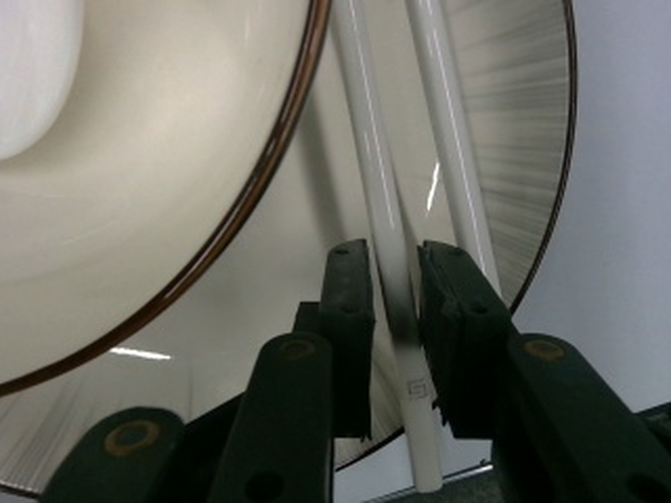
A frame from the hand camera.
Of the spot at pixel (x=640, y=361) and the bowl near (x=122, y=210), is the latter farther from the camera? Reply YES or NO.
NO
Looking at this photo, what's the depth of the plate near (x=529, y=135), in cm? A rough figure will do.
Approx. 10 centimetres
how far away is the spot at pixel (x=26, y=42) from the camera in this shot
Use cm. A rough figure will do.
Approx. 9 centimetres
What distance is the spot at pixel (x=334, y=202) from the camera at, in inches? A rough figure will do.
Approx. 5 inches
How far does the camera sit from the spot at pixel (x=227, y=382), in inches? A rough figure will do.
Approx. 5 inches
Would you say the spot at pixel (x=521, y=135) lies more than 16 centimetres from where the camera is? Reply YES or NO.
NO
